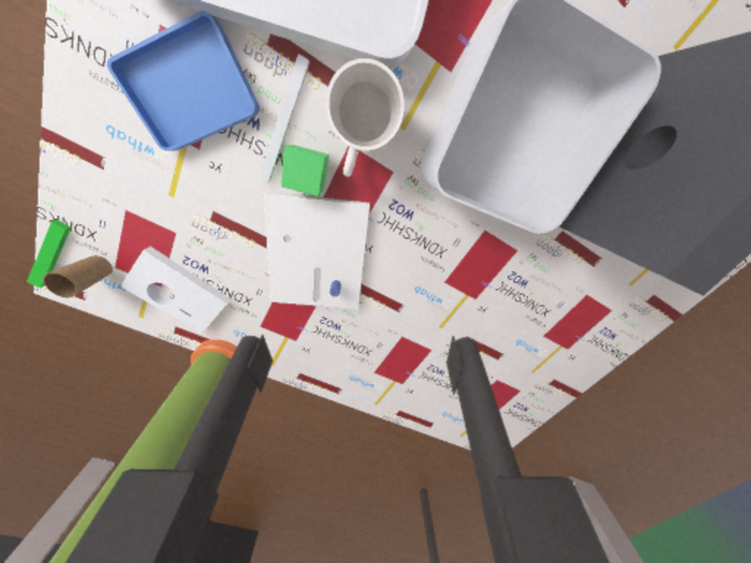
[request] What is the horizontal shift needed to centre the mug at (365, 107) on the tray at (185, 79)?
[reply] 20.8 cm
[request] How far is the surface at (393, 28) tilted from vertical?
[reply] 90°
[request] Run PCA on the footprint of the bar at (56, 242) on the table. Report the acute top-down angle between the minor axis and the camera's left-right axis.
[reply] 46°
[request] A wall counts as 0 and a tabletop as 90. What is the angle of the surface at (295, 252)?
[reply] 90°
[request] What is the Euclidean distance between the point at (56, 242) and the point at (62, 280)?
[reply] 5.9 cm
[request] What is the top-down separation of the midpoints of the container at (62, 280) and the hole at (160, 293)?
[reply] 9.7 cm
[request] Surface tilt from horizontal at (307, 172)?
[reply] 0°
